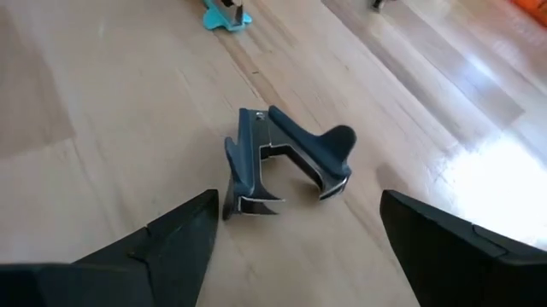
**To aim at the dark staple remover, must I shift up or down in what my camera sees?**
up

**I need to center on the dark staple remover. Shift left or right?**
left

